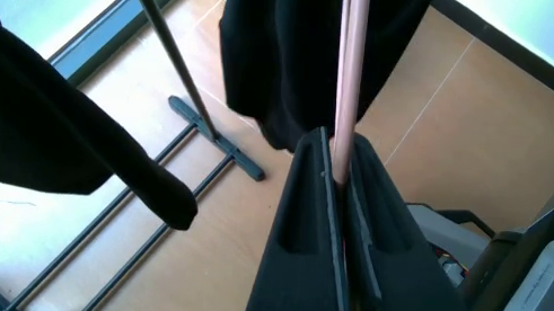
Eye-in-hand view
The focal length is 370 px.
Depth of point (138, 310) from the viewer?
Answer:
Along the camera's viewing axis, point (138, 310) is 43.6 in out.
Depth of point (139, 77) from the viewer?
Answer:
Along the camera's viewing axis, point (139, 77) is 51.5 in out.
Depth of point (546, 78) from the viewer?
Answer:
Along the camera's viewing axis, point (546, 78) is 48.9 in out.
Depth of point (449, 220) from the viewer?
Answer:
Along the camera's viewing axis, point (449, 220) is 35.2 in out.
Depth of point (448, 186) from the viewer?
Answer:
Along the camera's viewing axis, point (448, 186) is 46.4 in out.
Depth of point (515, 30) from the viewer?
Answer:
Along the camera's viewing axis, point (515, 30) is 48.5 in out.
